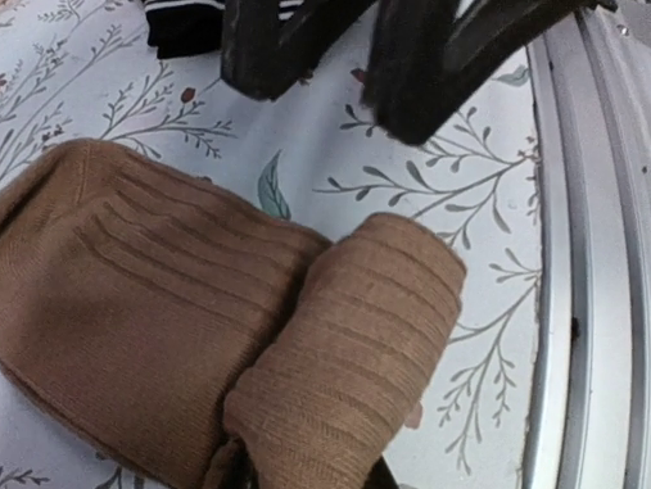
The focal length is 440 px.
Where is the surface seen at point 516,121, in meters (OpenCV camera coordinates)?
(0.081, -0.052, 0.169)

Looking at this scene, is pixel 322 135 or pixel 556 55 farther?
pixel 556 55

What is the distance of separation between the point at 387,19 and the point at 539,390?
11.4 cm

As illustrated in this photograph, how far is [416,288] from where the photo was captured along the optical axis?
3.57 inches

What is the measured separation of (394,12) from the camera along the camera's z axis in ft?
0.206

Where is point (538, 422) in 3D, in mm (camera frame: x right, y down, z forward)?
(65, 54, 116)

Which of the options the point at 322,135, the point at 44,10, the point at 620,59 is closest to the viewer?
the point at 322,135

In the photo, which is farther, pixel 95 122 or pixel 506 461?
pixel 95 122

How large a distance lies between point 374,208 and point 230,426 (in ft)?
0.277

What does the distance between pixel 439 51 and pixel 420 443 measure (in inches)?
3.83

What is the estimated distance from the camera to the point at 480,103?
171 mm

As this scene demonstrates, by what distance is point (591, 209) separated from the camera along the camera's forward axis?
153mm

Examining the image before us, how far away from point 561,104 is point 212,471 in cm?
20.2

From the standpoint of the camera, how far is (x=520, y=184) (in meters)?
0.153

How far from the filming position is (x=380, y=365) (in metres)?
0.081

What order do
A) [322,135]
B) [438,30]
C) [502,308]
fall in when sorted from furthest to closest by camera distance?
[322,135] → [502,308] → [438,30]

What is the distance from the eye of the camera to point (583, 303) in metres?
0.135

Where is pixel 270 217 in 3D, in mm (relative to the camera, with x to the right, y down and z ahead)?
(-16, -8, 125)

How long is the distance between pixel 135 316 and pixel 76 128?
0.285 ft

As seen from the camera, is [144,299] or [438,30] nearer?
[438,30]

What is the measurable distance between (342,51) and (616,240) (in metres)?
0.137

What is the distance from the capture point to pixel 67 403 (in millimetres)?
91

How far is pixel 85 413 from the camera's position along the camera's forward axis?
9.1cm
